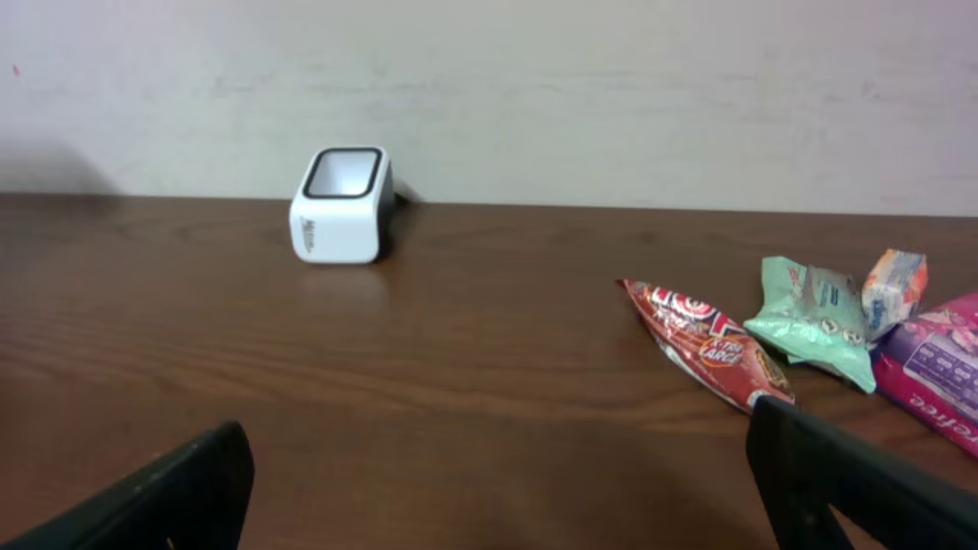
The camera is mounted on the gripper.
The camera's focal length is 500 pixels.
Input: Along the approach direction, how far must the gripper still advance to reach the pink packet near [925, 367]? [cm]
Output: 17.7
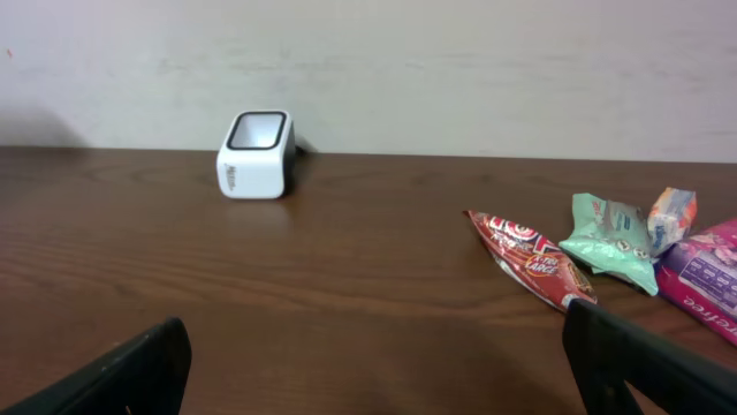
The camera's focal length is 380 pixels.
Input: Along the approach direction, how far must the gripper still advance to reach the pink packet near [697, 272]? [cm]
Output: 17.7
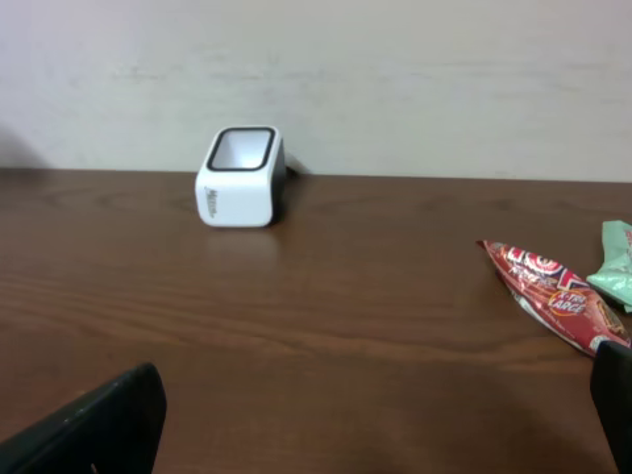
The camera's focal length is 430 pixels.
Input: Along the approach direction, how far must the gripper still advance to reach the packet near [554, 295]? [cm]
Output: 22.0
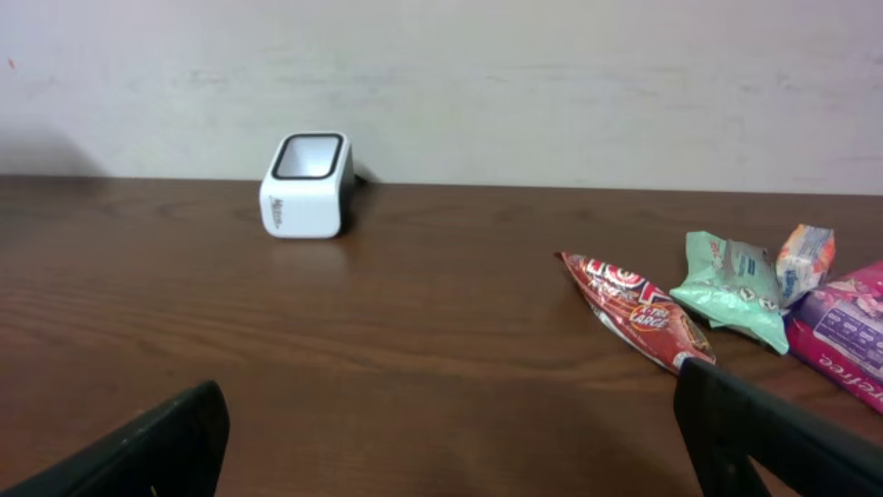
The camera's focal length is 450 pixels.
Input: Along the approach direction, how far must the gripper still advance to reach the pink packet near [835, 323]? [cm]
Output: 17.8
